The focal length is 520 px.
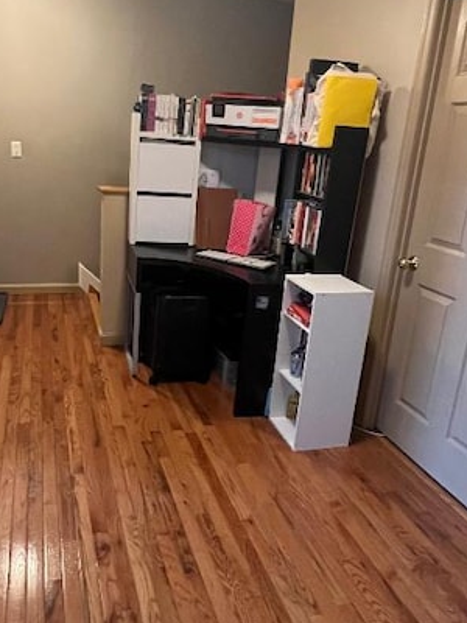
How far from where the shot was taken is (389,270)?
2.50 metres

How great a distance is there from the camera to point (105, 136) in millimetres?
3996

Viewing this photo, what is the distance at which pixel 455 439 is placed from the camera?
2274 millimetres

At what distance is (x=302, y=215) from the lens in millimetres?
2706

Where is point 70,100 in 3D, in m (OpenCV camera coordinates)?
(-1.27, -1.63, 3.83)

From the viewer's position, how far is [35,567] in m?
1.64

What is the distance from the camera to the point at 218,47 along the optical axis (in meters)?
3.99

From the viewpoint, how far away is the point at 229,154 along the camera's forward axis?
321 cm

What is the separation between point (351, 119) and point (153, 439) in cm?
172

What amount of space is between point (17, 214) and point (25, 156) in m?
0.46

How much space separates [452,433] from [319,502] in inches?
24.7

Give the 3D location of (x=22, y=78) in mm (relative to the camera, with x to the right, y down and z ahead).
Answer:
(-1590, -1745, 3673)

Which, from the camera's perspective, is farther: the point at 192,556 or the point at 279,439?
the point at 279,439

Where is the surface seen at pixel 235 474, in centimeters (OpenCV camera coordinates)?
(-1, 69, 226)

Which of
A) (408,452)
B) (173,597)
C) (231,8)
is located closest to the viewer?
(173,597)

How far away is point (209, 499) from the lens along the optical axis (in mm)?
2081

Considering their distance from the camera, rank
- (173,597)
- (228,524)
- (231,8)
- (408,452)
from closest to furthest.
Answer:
(173,597), (228,524), (408,452), (231,8)

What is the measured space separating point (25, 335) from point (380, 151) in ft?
8.00

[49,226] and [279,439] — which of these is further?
[49,226]

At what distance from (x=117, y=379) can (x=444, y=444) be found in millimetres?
1670

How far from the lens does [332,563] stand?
6.10 ft

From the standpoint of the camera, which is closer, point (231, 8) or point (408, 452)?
point (408, 452)

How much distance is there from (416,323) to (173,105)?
1718 mm
